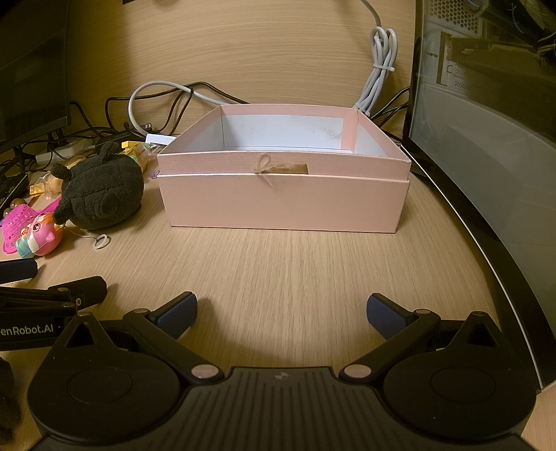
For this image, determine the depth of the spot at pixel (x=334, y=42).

Estimated at 32.5 centimetres.

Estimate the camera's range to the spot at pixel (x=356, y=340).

Approximately 13.8 centimetres.

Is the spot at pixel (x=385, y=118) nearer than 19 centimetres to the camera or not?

Nope.

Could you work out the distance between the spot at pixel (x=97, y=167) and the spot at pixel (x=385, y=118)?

About 40.8 centimetres.

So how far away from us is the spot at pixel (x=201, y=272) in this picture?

18.0 centimetres or so.

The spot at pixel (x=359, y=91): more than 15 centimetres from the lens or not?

Yep.

